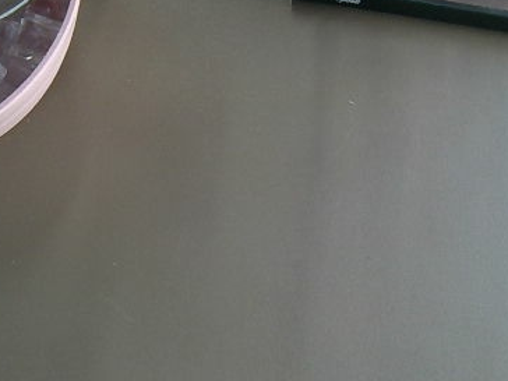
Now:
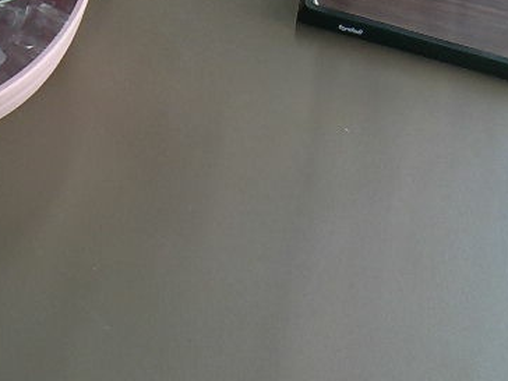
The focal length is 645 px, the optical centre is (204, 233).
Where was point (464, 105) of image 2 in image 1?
[470, 64]
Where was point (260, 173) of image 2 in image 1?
[268, 155]
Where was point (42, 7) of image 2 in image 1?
[36, 18]
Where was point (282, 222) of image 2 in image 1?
[294, 202]
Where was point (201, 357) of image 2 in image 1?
[225, 341]
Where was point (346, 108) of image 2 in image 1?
[350, 80]
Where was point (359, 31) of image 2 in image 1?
[356, 1]
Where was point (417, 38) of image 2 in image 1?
[417, 1]
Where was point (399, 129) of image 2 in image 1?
[405, 96]
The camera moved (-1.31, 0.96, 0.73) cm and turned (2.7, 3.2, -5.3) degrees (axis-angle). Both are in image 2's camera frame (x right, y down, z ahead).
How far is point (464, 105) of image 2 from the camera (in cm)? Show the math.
Same point in image 1: (470, 64)
Lens distortion: small
Corrected for the turn = (470, 64) rotated by (-2.7, -3.2, 5.3) degrees = (439, 122)
Parallax in x = 439 - 464 = -25 px
Pixels from centre = 439 - 204 = 235 px
Depth = (focal length * move right - pixels from centre * move ahead) / parallax = (645 * (-1.31) - 235 * 0.73) / (-25) = (-844.95 - 171.55) / (-25) = -1016.5 / (-25) = 40.7 cm
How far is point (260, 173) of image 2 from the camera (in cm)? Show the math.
Same point in image 1: (268, 155)
Lens distortion: small
Corrected for the turn = (268, 155) rotated by (-2.7, -3.2, 5.3) degrees = (237, 190)
Parallax in x = 237 - 260 = -23 px
Pixels from centre = 237 - 204 = 33 px
Depth = (focal length * move right - pixels from centre * move ahead) / parallax = (645 * (-1.31) - 33 * 0.73) / (-23) = (-844.95 - 24.09) / (-23) = -869.04 / (-23) = 37.8 cm
